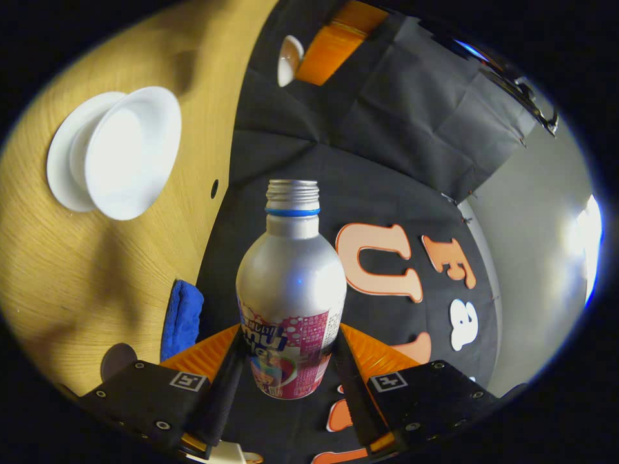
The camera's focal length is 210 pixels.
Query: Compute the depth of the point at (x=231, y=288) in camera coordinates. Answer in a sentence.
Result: Seen from the camera, the point at (x=231, y=288) lies at a depth of 443mm.
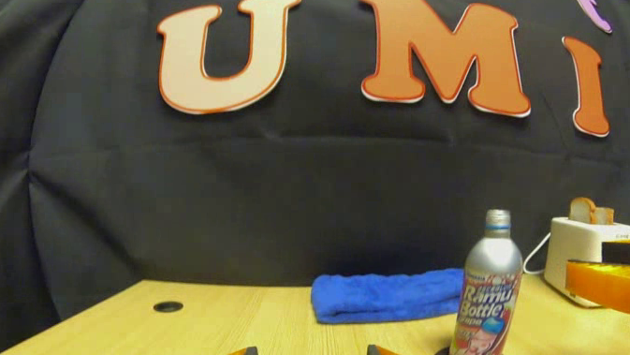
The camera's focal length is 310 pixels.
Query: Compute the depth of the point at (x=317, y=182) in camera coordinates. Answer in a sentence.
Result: Seen from the camera, the point at (x=317, y=182) lies at a depth of 560mm.
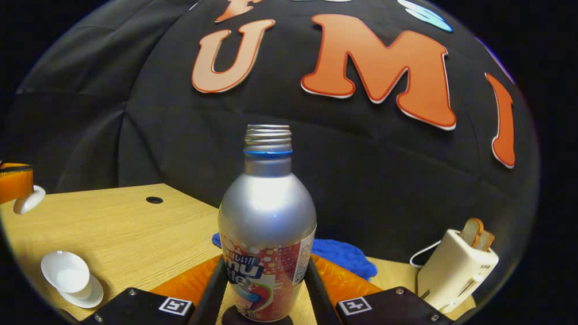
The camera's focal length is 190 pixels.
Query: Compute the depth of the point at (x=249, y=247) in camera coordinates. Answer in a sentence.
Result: Seen from the camera, the point at (x=249, y=247) lies at a depth of 86mm.
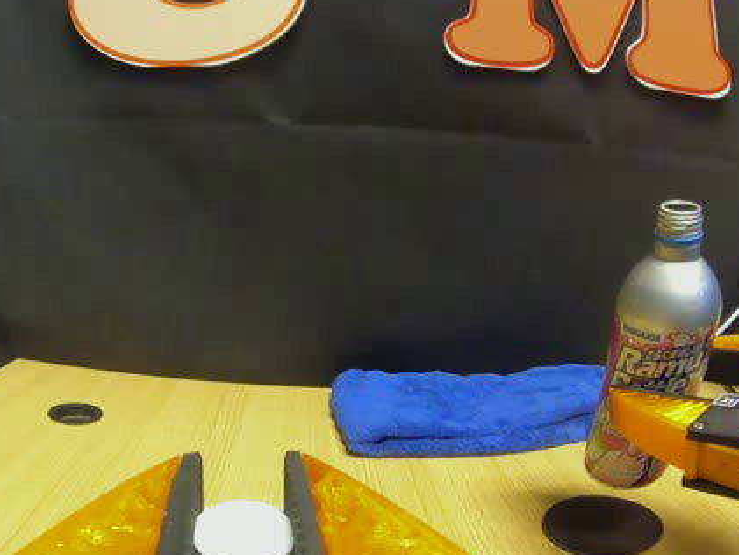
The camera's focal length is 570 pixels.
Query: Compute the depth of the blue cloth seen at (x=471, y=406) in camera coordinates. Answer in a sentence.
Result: Seen from the camera, the blue cloth seen at (x=471, y=406) lies at a depth of 547mm.
